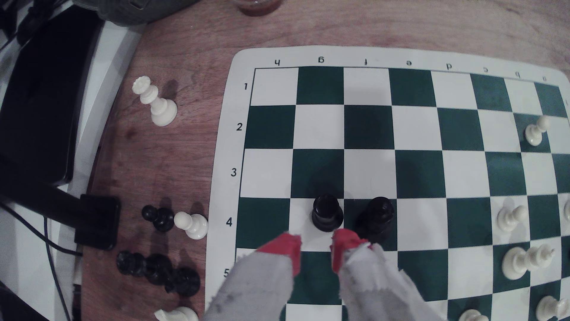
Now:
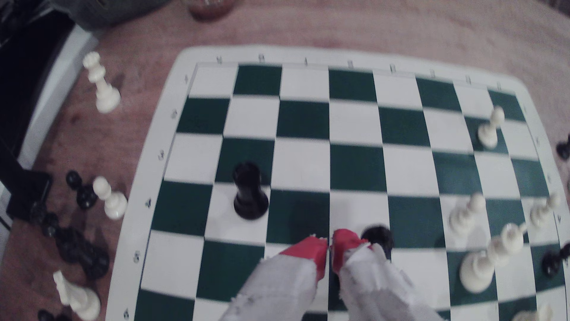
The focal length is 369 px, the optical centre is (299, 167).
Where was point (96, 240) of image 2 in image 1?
[182, 261]
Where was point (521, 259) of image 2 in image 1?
[552, 251]
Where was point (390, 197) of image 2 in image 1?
[448, 200]
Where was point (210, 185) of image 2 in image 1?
[287, 199]
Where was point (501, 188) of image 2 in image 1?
[542, 185]
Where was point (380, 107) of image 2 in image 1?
[439, 108]
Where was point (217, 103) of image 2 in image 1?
[282, 112]
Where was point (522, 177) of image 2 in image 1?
[561, 174]
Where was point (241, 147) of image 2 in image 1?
[312, 158]
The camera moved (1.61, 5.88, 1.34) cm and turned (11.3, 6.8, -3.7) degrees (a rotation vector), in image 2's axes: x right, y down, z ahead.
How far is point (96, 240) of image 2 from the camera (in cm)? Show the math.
Match in image 1: (182, 261)
Lens distortion: too large to triangulate
Depth ~ 20.2 cm
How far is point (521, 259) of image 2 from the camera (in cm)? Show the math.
Match in image 1: (552, 251)
Lens distortion: too large to triangulate
Depth ~ 20.0 cm
